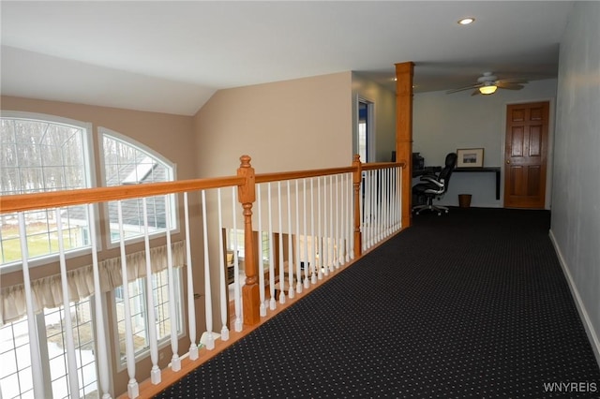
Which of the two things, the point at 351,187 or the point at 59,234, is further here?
the point at 351,187

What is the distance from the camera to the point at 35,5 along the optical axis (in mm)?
2959

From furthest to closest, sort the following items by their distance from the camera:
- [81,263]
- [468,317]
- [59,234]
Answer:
1. [81,263]
2. [468,317]
3. [59,234]

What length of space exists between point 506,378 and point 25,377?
5.96 metres

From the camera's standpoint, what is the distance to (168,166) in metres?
7.14

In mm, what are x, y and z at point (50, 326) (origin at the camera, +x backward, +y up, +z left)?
(-5461, -1857, 3652)

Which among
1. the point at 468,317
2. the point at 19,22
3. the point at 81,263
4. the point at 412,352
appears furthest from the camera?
the point at 81,263

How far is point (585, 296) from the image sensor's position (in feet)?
7.15

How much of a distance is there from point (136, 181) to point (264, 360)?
18.7 ft

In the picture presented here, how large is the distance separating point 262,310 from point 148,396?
2.87 feet

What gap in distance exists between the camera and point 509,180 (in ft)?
22.4

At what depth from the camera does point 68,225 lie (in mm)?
5789

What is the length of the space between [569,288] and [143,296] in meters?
6.39

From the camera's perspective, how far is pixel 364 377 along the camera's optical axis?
1710mm

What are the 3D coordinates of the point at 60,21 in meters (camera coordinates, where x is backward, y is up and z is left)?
(-3.33, 1.59, 2.14)

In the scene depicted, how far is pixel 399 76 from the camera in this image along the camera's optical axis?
16.4 ft

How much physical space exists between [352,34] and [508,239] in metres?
2.88

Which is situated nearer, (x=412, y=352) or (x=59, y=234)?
(x=59, y=234)

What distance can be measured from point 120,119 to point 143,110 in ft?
1.48

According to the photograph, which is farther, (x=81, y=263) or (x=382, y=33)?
(x=81, y=263)

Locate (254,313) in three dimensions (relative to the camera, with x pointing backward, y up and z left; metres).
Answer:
(-2.26, -0.69, 0.27)

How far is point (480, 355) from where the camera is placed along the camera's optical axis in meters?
1.87

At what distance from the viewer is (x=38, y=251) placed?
535cm
